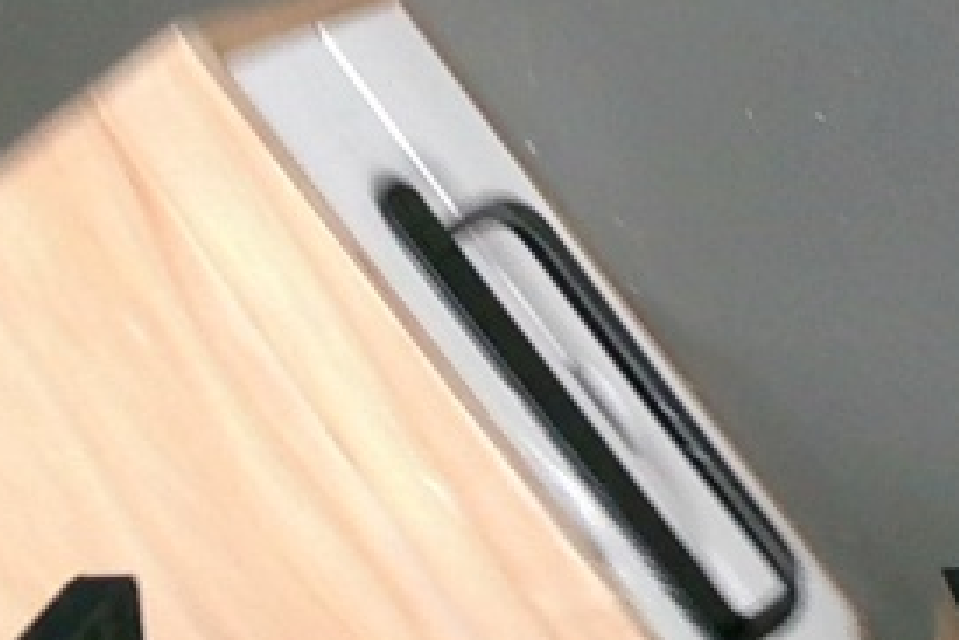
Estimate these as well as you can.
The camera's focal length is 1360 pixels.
To fit around the black bar handle at [435, 246], the fingers should spread 1.4 in.
In real life, the black bar handle at [435, 246] is about 6.4 in long.
Looking through the camera, the black bar handle at [435, 246] is about 15.9 in away.
